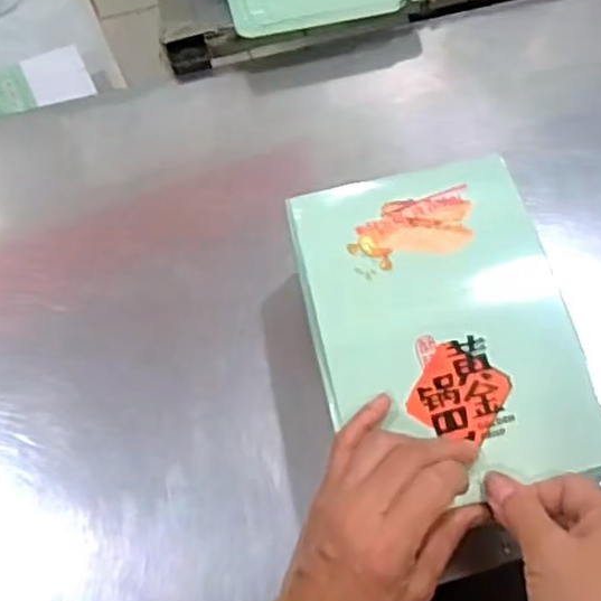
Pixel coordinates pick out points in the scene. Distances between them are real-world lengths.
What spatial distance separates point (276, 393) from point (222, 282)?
0.391 ft

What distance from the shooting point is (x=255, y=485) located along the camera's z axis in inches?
23.93

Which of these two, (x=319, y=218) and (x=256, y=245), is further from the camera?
(x=256, y=245)

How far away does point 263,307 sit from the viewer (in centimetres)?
67.8

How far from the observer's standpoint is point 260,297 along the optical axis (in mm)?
683

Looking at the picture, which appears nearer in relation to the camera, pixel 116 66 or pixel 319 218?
pixel 319 218

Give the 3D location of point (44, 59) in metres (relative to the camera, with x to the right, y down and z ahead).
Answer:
(-0.434, -0.410, 1.366)

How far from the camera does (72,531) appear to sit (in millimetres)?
610

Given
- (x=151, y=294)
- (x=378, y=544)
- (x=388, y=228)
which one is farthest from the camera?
(x=151, y=294)

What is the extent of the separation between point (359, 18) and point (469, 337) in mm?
396

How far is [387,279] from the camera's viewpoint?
1.755 feet

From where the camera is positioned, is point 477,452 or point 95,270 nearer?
point 477,452

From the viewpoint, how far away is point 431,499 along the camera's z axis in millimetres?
434

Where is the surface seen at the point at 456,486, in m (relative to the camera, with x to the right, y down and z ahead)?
(0.086, 0.102, 0.448)

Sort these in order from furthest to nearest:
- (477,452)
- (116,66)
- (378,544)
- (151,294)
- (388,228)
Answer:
(116,66) → (151,294) → (388,228) → (477,452) → (378,544)

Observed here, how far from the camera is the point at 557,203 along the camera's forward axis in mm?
690

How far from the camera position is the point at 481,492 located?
0.478 metres

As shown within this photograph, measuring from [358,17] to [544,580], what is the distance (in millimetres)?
552

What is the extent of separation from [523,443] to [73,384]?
1.191ft

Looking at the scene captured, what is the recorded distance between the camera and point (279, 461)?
0.612 meters

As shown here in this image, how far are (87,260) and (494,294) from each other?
1.237 ft

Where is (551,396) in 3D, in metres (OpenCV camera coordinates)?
(0.157, 0.060, 0.497)

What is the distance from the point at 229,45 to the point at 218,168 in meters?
0.123
